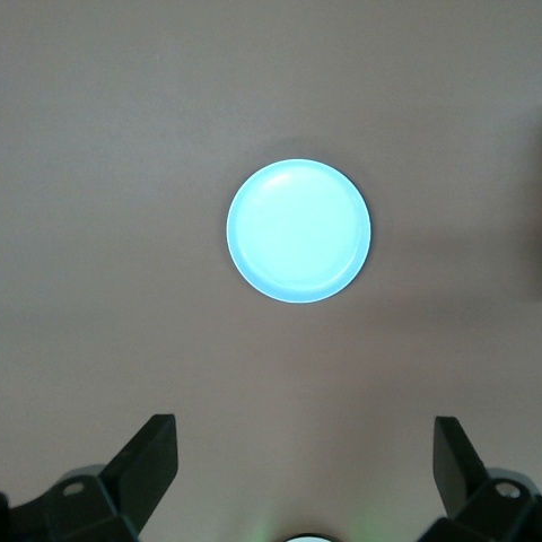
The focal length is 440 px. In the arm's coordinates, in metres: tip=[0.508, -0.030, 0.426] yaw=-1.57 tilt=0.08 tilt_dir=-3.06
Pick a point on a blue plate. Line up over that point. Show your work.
Blue plate: pixel (299, 225)
Spot straight below the gripper: (322, 268)
Gap right in the picture ≈ -0.029 m
Gap up in the picture ≈ 0.058 m
Picture right, in the arm's axes = (cos(yaw), sin(yaw)) = (cos(-1.57), sin(-1.57)) = (0.001, -1.000)
Picture up, in the arm's axes = (-sin(yaw), cos(yaw)) = (1.000, 0.001)
Move = gap right * picture right + gap up * picture up = -0.029 * (0.001, -1.000) + 0.058 * (1.000, 0.001) = (0.058, 0.029) m
Target = tip + move = (0.508, -0.030) + (0.058, 0.029) = (0.566, -0.001) m
Distance to move = sqrt(0.058^2 + 0.029^2) = 0.065 m
Already lined up (within 0.02 m)? 0.065 >= 0.02, so no
